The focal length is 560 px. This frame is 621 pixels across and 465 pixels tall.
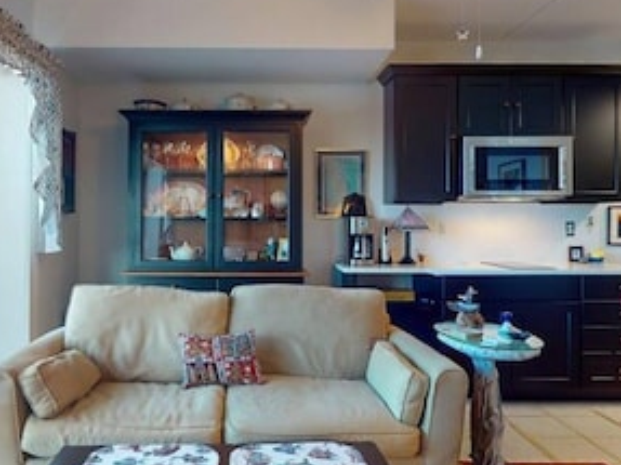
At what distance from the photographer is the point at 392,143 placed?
4.14 metres

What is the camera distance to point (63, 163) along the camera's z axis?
3.70 m

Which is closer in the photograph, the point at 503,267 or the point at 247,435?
the point at 247,435

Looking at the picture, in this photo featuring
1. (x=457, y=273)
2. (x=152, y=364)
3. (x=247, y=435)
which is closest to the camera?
(x=247, y=435)

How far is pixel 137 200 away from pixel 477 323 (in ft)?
8.02

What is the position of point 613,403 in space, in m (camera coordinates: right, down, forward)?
(2.03, 1.16, 4.08)

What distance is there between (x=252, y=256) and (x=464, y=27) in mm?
2233

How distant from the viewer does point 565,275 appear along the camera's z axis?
13.2ft

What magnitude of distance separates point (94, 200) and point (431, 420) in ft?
10.1

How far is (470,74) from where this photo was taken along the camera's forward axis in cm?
409

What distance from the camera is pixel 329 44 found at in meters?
3.42

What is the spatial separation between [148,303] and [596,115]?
3403 millimetres

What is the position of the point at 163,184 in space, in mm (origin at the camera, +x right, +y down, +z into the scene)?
(-1110, -357, 4063)

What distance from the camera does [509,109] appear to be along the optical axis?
413 cm

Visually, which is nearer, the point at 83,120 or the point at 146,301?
the point at 146,301

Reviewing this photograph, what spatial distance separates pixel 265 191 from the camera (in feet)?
13.7

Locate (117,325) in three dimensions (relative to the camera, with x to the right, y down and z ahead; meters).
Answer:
(-0.95, 0.45, 2.66)

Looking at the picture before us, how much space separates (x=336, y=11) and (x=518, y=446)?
2704 mm

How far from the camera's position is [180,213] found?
4.06m

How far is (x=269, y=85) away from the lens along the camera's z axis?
431 centimetres

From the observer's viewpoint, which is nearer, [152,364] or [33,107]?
[152,364]

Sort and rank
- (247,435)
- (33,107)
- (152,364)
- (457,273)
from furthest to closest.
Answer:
(457,273) > (33,107) > (152,364) > (247,435)

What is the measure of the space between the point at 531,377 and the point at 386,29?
2.51 m
